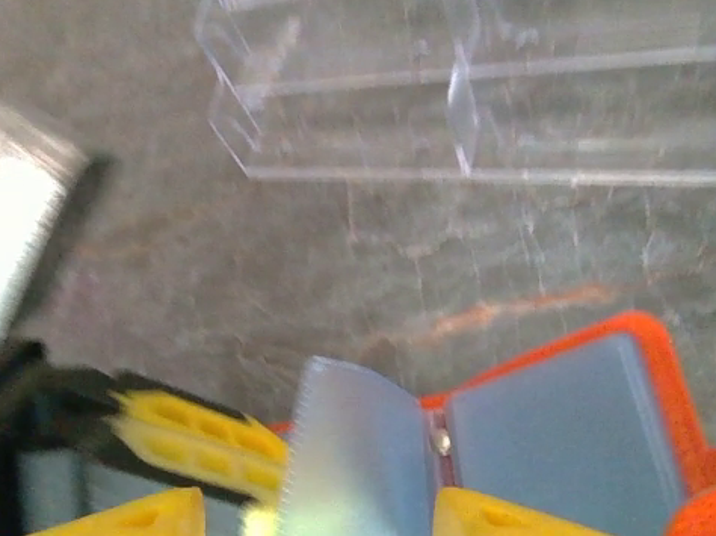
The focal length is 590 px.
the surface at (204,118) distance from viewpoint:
28 cm
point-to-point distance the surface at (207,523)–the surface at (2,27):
45 cm
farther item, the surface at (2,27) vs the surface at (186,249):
the surface at (2,27)
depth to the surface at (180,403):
15 cm
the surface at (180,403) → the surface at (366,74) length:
16 cm
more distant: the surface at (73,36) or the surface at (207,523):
the surface at (73,36)
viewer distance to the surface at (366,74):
25 cm
